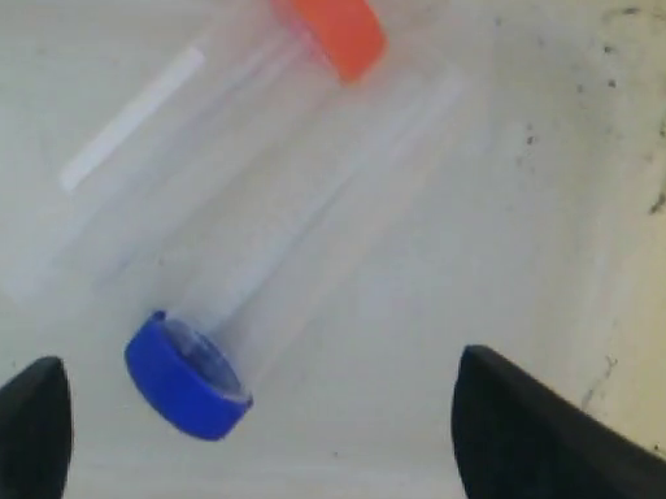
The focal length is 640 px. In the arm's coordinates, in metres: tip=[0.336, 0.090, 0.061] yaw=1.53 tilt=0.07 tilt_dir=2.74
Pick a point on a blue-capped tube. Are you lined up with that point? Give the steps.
Blue-capped tube: at (279, 281)
Where the gripper would land: (253, 283)
Error right in the picture ≈ 0.007 m
Error up in the picture ≈ 0.001 m
Picture right, in the arm's axes = (cos(yaw), sin(yaw)) = (cos(1.53), sin(1.53)) = (0.041, 0.999)
Picture up, in the arm's axes = (-sin(yaw), cos(yaw)) = (-0.999, 0.041)
Move = error right * picture right + error up * picture up = 0.007 * (0.041, 0.999) + 0.001 * (-0.999, 0.041) = (-0.001, 0.007) m
Target = tip + move = (0.336, 0.090) + (-0.001, 0.007) = (0.335, 0.097) m
Distance to move = sqrt((-0.001)^2 + 0.007^2) = 0.007 m
Lined up (within 0.02 m)? 0.007 < 0.02, so yes
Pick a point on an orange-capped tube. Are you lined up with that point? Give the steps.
Orange-capped tube: at (239, 86)
Where the gripper would land: (253, 283)
Error right in the picture ≈ -0.005 m
Error up in the picture ≈ 0.053 m
Picture right, in the arm's axes = (cos(yaw), sin(yaw)) = (cos(1.53), sin(1.53)) = (0.041, 0.999)
Picture up, in the arm's axes = (-sin(yaw), cos(yaw)) = (-0.999, 0.041)
Move = error right * picture right + error up * picture up = -0.005 * (0.041, 0.999) + 0.053 * (-0.999, 0.041) = (-0.053, -0.003) m
Target = tip + move = (0.336, 0.090) + (-0.053, -0.003) = (0.283, 0.087) m
Distance to move = sqrt((-0.053)^2 + (-0.003)^2) = 0.053 m
Lined up (within 0.02 m)? 0.053 >= 0.02, so no
